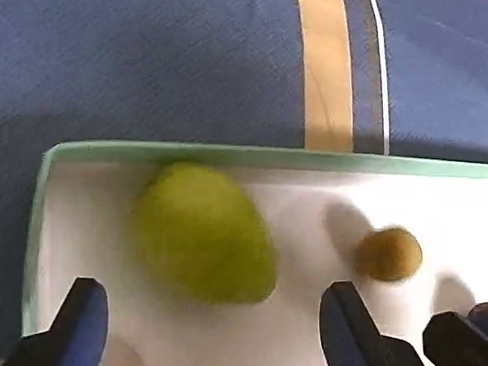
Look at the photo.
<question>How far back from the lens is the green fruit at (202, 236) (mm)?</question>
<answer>Maybe 149 millimetres.</answer>
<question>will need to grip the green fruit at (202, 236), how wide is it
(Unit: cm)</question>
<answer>Around 3.6 centimetres, I'd say.</answer>
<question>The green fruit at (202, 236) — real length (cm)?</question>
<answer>5.1 centimetres or so.</answer>
